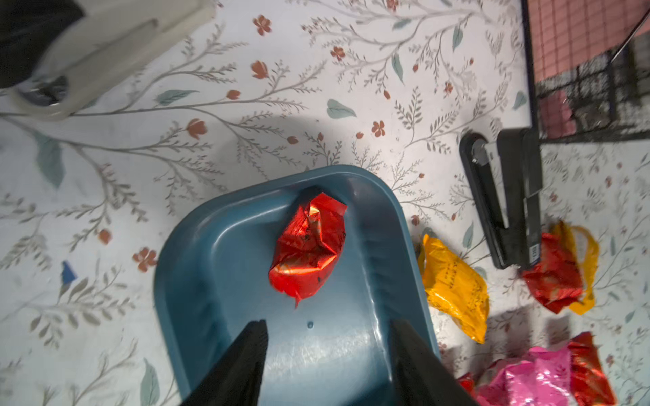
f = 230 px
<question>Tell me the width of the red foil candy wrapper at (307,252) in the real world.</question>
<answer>about 50 millimeters</answer>
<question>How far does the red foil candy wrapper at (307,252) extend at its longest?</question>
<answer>about 82 millimeters</answer>
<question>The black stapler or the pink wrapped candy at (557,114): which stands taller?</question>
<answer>the black stapler</answer>
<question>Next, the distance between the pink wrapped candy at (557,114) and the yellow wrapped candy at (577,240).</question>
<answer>about 151 millimeters</answer>
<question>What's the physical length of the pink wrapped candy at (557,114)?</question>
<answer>about 52 millimeters</answer>
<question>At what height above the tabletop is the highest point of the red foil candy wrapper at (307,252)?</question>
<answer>about 41 millimeters</answer>
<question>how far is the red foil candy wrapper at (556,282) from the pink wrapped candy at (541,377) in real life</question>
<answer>about 97 millimeters</answer>
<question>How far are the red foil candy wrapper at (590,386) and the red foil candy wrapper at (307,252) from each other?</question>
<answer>about 382 millimeters</answer>
